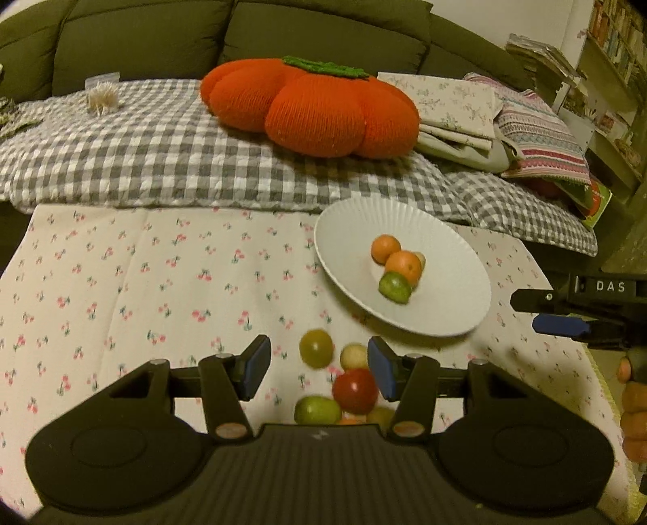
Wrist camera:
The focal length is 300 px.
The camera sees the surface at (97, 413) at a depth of 2 in.
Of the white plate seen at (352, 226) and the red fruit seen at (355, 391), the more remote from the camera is the white plate.
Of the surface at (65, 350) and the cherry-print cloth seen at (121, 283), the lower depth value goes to the surface at (65, 350).
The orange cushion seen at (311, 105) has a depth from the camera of 13 in.
